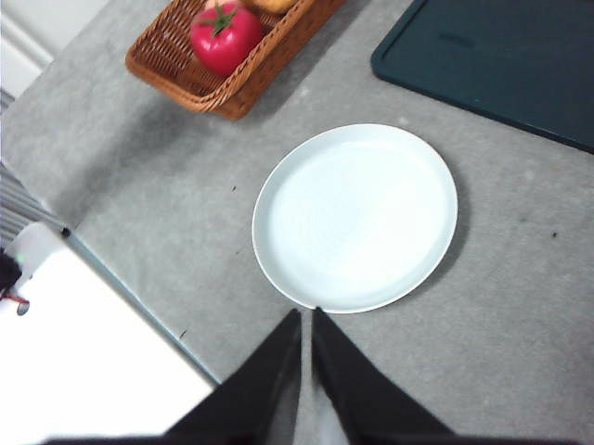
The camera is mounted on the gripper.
What's the distance to the surface at <169, 143> from the camera position? -> approx. 516 millimeters
What's the distance to the surface at <383, 124> from the camera position? -> approx. 416 millimeters
What's the distance to the surface at <573, 330> from the camera position? -> approx. 290 millimeters
What's the distance to the surface at <467, 102> from the camera position? -> approx. 383 millimeters
What's the distance to the surface at <342, 366> from the camera position? -> approx. 87 millimeters
What's the distance to the surface at <173, 300> from the camera position? -> approx. 416 millimeters
Estimate depth: the surface at <565, 119>. -> approx. 348 millimeters
